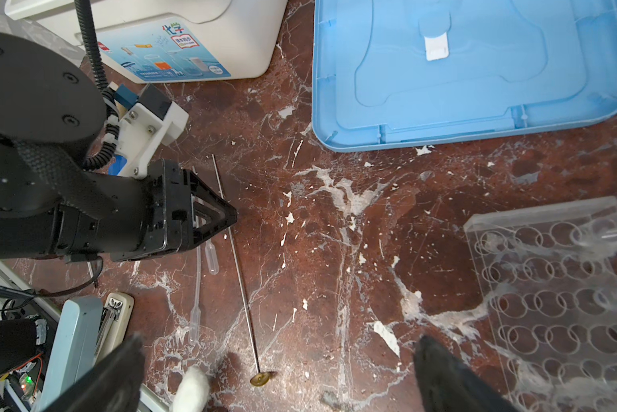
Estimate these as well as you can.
[request] how far do my fingers have to go to hit the white bin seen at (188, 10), each way
[reply] left 8.0 cm, then up 11.8 cm, then forward 24.6 cm
[request] how far do my fingers have to go to hit the blue lid seen at (526, 18), each way
[reply] right 22.8 cm, then up 10.9 cm, then forward 21.7 cm
